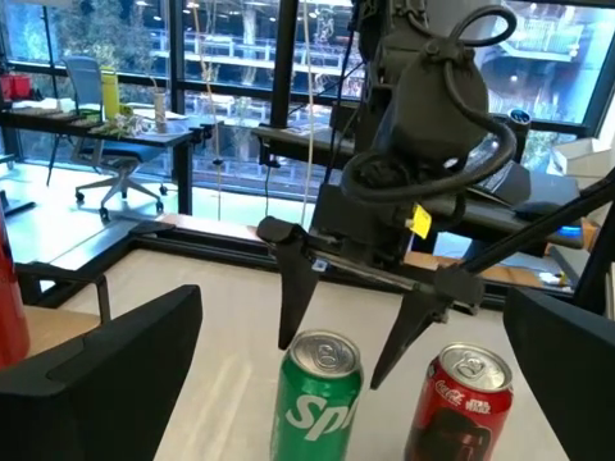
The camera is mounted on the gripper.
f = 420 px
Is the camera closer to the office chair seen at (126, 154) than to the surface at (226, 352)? No
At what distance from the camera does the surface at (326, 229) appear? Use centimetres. 32.7 cm
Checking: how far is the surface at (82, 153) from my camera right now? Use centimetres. 313.1 cm
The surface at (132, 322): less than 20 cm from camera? Yes
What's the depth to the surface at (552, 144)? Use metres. 3.194 m
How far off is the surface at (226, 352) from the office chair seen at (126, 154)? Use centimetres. 285.5 cm
